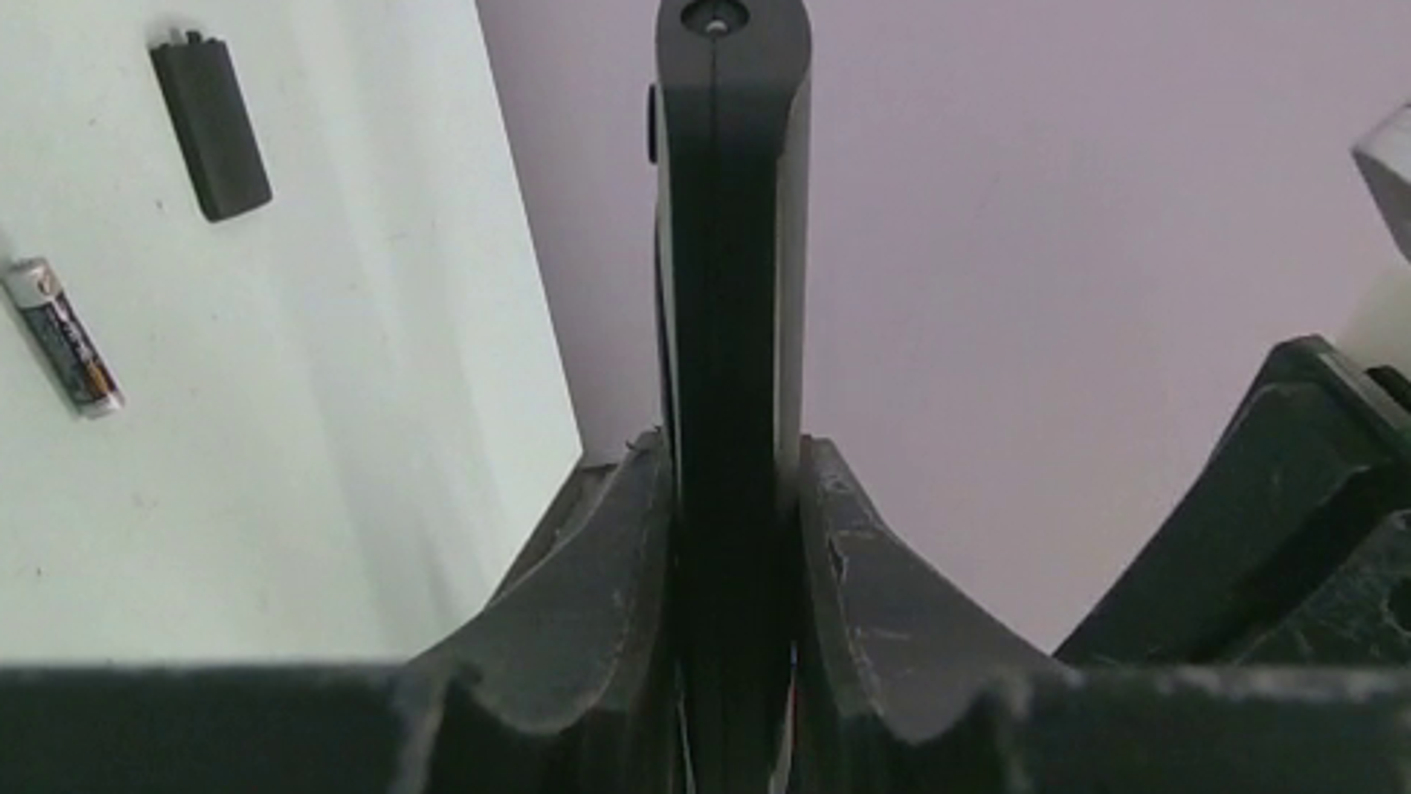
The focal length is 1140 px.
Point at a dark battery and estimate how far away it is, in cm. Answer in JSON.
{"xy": [33, 288], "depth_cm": 26.5}
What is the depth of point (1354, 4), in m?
0.713
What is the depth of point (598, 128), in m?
0.766
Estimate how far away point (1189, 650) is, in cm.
18.9
